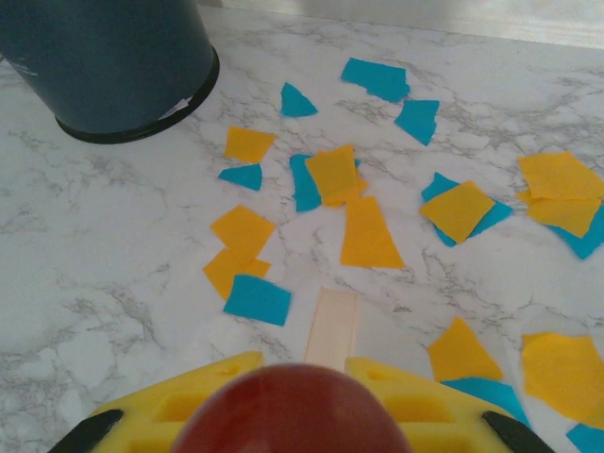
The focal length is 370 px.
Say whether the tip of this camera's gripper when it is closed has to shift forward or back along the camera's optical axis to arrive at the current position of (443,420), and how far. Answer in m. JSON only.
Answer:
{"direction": "back", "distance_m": 0.025}

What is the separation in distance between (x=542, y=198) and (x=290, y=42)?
0.38 m

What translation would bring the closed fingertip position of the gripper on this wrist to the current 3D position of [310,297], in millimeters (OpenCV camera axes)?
(7, 24, 233)

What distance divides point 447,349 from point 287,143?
267mm

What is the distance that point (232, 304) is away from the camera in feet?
1.09

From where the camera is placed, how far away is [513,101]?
0.41 m

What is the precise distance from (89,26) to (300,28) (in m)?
0.29

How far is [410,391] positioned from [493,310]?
27.0 centimetres

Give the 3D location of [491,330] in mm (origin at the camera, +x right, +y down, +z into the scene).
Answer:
(151, 81, 294)

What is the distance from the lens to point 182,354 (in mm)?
313

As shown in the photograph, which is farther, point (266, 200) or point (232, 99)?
point (232, 99)

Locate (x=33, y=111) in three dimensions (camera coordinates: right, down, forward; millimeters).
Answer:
(-372, -163, 510)

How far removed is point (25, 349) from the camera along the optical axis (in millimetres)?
332

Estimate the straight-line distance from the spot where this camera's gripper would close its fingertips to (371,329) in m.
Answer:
0.23

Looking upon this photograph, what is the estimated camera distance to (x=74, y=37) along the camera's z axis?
1.138 feet

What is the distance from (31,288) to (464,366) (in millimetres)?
404

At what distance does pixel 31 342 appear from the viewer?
33.5 centimetres

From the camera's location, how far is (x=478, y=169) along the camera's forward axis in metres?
0.37

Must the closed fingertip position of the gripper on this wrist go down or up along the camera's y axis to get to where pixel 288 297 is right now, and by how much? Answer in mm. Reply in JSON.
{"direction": "down", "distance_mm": 24}

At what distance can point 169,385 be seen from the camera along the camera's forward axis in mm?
74

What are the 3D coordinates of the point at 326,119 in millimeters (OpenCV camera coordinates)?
(29, -129, 436)

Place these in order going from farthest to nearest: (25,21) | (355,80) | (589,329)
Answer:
(355,80), (25,21), (589,329)

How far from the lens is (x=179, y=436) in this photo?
0.06 m

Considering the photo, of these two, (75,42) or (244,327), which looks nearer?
(244,327)

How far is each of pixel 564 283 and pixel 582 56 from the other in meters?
0.31

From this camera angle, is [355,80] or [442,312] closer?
[442,312]

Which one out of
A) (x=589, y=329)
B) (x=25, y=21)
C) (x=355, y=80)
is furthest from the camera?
(x=355, y=80)
